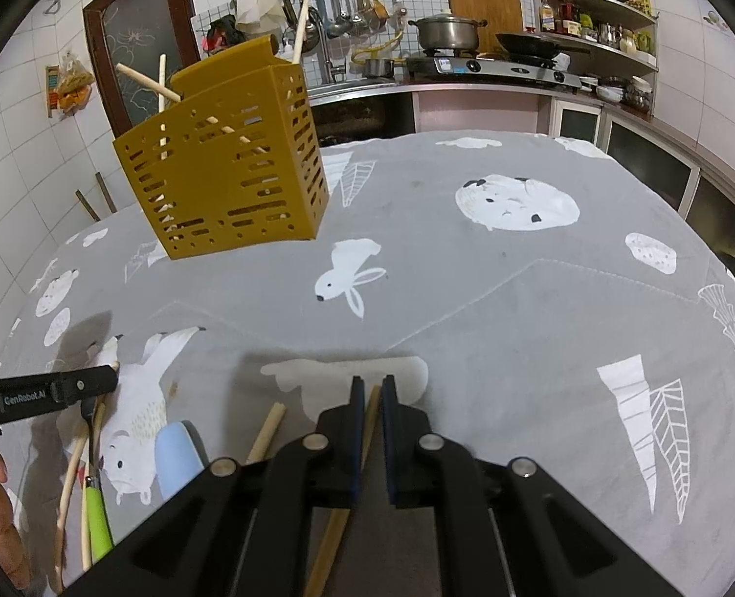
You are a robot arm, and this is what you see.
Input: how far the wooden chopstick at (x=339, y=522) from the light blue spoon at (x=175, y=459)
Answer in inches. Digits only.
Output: 3.2
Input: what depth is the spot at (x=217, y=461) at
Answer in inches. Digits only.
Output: 2.6
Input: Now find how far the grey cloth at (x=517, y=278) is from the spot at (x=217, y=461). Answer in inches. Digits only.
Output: 6.8
